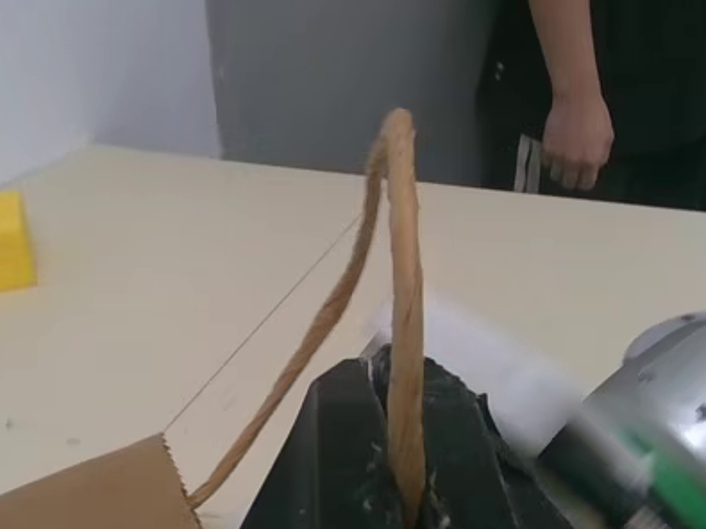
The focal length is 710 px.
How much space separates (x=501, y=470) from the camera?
6.6 centimetres

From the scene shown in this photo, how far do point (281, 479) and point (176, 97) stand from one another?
3.141ft

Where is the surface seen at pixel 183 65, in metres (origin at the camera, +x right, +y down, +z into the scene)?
(-0.229, -0.268, 0.964)

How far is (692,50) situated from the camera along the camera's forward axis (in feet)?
3.144

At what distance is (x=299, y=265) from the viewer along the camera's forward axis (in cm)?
55.2

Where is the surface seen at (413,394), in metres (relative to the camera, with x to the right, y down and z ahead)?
(0.006, 0.013, 0.070)

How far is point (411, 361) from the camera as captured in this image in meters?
0.072

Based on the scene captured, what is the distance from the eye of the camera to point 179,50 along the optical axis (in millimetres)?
951

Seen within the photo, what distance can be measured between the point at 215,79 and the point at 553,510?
1.056m

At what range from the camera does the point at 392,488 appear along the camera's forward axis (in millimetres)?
62

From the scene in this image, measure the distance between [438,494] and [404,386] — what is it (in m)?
0.012

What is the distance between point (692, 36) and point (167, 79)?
68.4cm

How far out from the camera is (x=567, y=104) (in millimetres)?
893

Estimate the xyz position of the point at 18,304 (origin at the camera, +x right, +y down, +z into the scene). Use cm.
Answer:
(-24.5, 2.9, 50.5)

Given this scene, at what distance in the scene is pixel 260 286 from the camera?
52.4 cm

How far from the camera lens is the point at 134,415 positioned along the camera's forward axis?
0.390 meters
